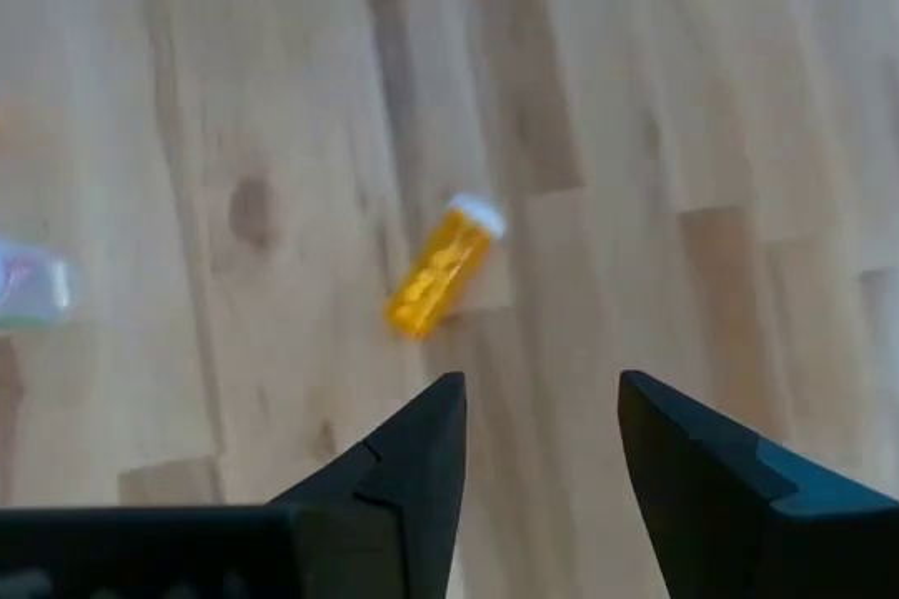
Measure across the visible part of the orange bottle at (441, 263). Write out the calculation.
Real size ~ 2.3 cm
Edges: (423, 250), (466, 282)
Size in pixels = sqrt((466 - 423)**2 + (282 - 250)**2) = 54 px
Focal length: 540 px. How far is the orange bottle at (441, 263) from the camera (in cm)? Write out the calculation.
Depth = focal length * real size / size in pixels = 540 * 2.3 / 54 = 23.0 cm
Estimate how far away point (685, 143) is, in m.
0.27
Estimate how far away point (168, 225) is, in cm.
23.1
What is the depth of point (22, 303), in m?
0.21
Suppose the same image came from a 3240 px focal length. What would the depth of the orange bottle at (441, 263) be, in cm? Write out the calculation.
Depth = focal length * real size / size in pixels = 3240 * 2.3 / 54 = 138.0 cm
